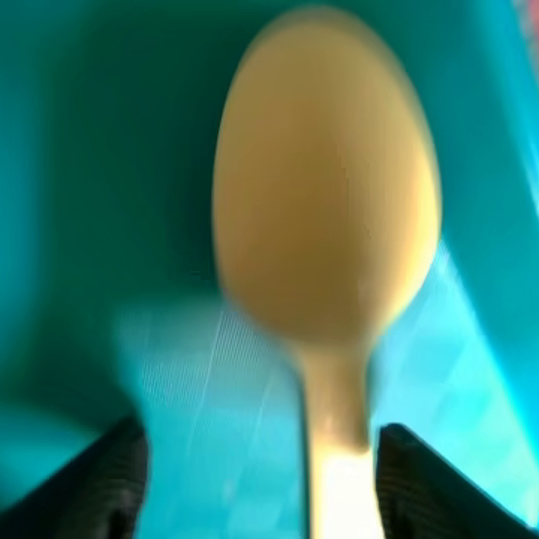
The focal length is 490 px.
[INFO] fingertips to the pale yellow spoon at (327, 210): 0.052 m
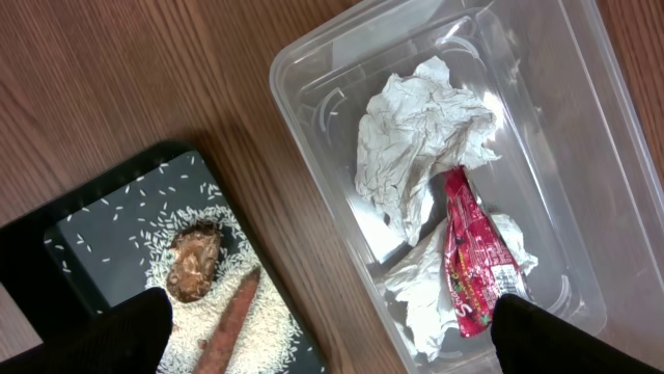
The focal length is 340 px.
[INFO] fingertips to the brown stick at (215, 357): 0.243 m
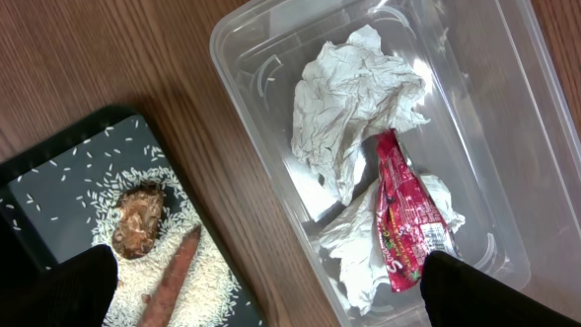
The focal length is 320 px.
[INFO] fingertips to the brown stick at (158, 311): 0.243 m
